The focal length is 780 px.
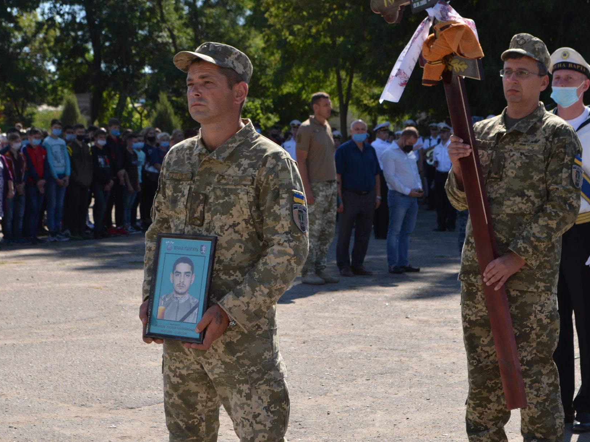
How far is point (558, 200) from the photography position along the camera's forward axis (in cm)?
367

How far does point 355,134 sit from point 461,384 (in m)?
5.44

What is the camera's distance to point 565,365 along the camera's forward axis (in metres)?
4.70

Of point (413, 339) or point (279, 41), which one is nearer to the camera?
point (413, 339)

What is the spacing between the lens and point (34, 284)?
9.68 meters

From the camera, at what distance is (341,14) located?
1113 inches

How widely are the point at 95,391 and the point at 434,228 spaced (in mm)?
12053

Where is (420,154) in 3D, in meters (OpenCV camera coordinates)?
(3.33, -1.77, 20.86)

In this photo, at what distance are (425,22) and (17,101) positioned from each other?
39.8 meters

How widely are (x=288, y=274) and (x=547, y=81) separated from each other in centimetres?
193

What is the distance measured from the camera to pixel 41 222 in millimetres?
14782

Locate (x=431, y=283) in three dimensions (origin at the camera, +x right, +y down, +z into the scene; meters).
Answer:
(1.71, 0.79, 9.84)

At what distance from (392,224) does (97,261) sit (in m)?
4.42

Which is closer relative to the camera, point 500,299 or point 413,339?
point 500,299

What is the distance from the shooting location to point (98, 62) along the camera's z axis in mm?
41630

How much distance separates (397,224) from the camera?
35.3ft

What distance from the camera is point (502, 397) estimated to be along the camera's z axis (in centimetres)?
382

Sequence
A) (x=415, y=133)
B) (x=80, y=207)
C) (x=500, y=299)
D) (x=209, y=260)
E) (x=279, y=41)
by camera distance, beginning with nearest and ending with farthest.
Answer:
(x=209, y=260)
(x=500, y=299)
(x=415, y=133)
(x=80, y=207)
(x=279, y=41)

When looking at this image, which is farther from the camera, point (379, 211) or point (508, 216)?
point (379, 211)

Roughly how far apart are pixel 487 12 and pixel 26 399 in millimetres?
18534

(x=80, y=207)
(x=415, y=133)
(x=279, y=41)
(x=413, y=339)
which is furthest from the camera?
(x=279, y=41)

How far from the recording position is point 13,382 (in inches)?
223

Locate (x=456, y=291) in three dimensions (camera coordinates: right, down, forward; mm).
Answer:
(1886, 824, 9193)
